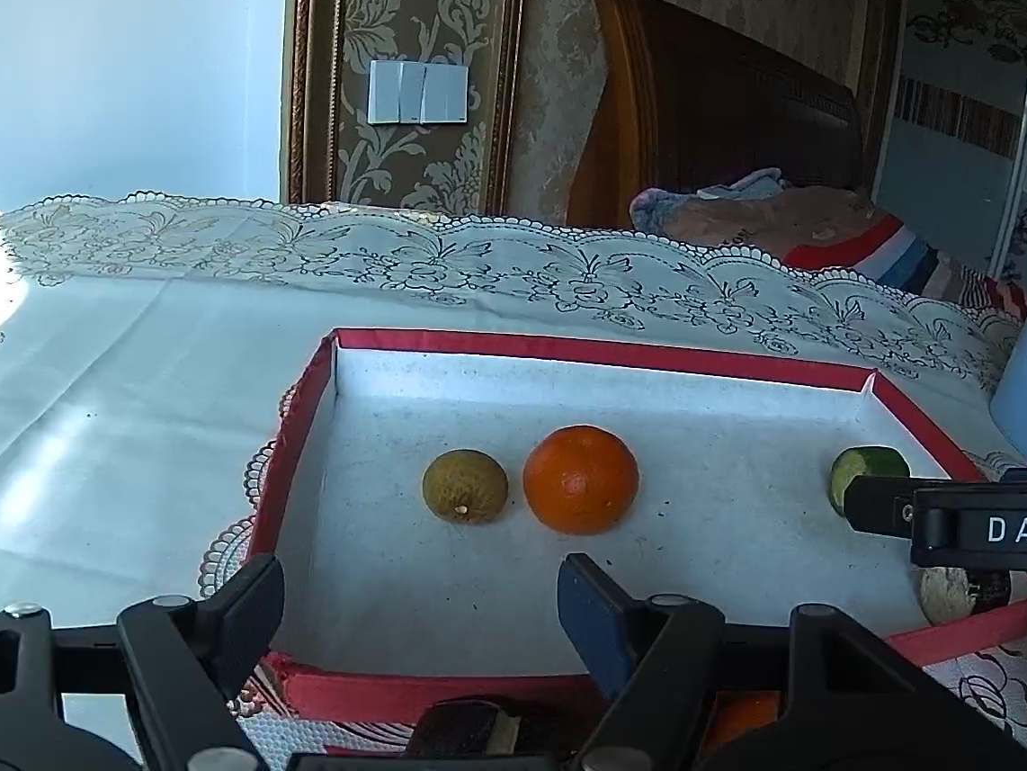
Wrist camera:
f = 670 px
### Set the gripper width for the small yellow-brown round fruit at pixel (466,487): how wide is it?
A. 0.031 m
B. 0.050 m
A

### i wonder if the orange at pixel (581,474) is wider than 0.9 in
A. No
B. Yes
B

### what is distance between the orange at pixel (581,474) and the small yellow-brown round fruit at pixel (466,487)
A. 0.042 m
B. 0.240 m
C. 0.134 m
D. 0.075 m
A

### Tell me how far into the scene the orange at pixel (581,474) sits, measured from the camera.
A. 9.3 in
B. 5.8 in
A

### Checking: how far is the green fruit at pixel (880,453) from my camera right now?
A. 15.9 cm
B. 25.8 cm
B

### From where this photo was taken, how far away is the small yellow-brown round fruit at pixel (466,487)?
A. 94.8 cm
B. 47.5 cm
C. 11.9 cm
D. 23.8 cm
D

